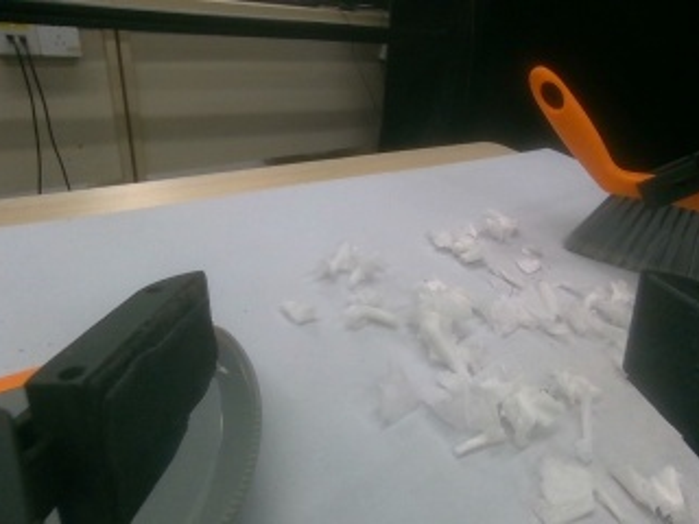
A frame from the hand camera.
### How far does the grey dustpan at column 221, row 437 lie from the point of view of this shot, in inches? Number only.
8.1

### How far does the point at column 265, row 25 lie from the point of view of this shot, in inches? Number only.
43.9

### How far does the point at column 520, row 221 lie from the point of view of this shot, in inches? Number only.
17.4

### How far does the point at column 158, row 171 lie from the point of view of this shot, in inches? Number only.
59.2

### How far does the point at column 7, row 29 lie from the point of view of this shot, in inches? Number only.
43.5

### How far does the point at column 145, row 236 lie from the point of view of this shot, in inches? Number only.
13.8

